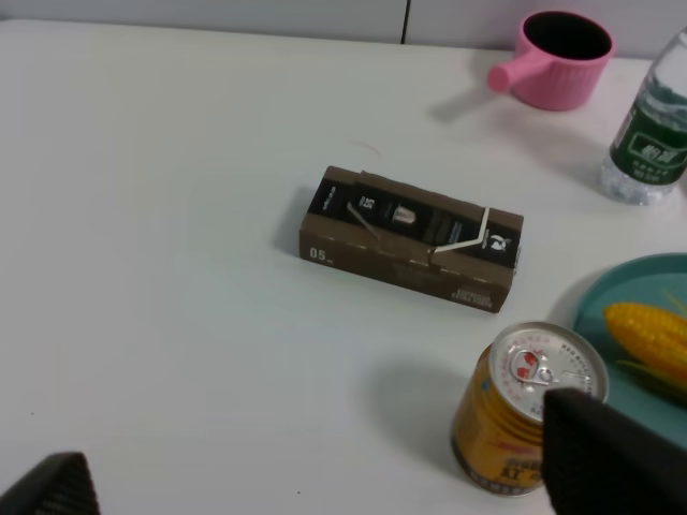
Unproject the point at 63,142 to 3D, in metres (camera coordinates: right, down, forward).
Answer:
(-0.233, -0.098, 0.537)

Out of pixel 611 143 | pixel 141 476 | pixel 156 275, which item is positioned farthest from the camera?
pixel 611 143

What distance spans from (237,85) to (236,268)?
8.83 inches

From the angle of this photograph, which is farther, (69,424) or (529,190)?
(529,190)

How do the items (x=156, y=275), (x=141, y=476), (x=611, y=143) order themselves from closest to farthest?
(x=141, y=476) → (x=156, y=275) → (x=611, y=143)

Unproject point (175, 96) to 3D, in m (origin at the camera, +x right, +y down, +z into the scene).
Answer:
(-0.157, -0.149, 0.591)

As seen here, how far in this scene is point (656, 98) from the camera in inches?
18.92

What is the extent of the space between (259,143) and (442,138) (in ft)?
0.534

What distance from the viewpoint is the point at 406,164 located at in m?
0.555

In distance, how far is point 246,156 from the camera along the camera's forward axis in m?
0.545

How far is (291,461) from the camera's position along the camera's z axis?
1.228 feet

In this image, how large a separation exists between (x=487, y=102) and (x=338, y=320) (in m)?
0.300

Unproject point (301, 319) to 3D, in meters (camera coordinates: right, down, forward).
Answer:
(-0.033, 0.039, 0.440)

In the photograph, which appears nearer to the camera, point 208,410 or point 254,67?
point 208,410

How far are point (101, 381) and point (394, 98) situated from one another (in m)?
0.370

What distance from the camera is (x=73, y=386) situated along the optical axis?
1.294ft

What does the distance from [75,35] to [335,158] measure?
0.983 feet

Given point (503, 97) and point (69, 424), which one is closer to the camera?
point (69, 424)

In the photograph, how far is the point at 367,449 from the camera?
38.3 cm

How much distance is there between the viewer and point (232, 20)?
26.09 inches

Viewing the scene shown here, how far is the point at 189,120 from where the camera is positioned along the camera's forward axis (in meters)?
0.569

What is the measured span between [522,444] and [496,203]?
0.262m

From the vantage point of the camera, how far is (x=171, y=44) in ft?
2.112
